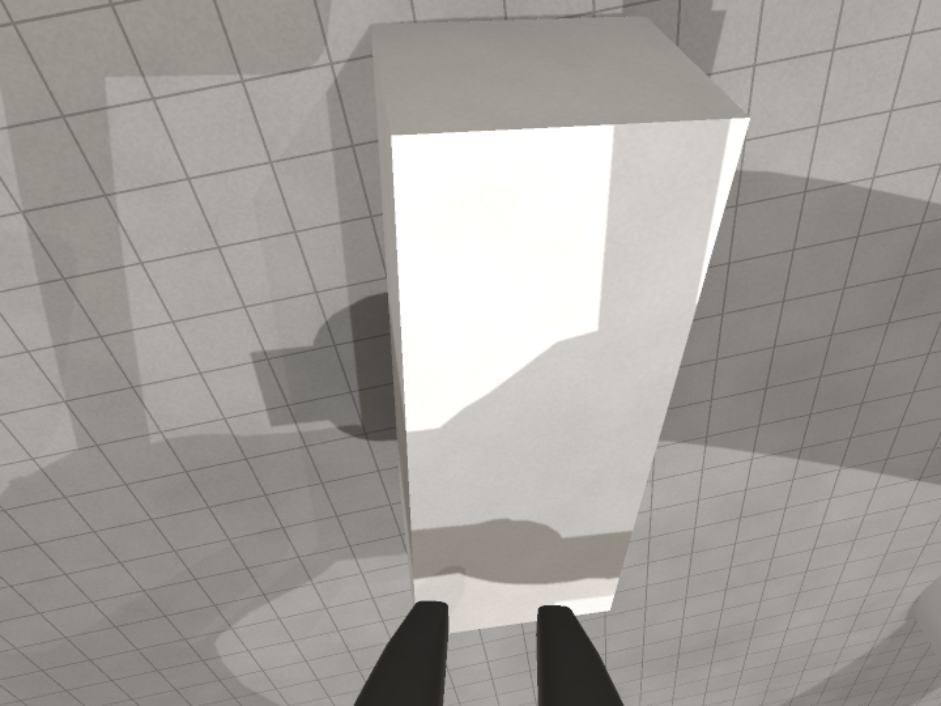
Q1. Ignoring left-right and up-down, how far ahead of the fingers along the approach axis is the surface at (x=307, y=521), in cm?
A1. 5.6 cm

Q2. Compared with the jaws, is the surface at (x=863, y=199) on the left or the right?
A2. right

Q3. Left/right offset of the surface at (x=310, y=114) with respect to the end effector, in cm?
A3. left: 3.4 cm

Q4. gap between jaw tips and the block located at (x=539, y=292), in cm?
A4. 5.8 cm

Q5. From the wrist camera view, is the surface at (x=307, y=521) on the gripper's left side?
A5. yes

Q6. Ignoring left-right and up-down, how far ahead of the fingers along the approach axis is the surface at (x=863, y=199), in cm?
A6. 7.6 cm

